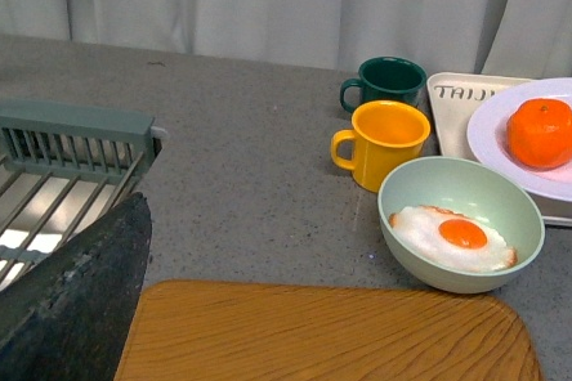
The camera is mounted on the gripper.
**Question:** Is the wooden board at pixel (215, 349) right of the gripper or left of it? Reply in plain English.
**Answer:** Easy: left.

**Question:** in my own camera frame should I move up or down so I'm pointing straight at the wooden board at pixel (215, 349)
Reply in plain English.
**Answer:** Head down to aim at the wooden board at pixel (215, 349).

**Question:** How far should I advance the hand so its fingertips are level with the wooden board at pixel (215, 349)? Reply in plain English.
**Answer:** 0.145 meters forward.

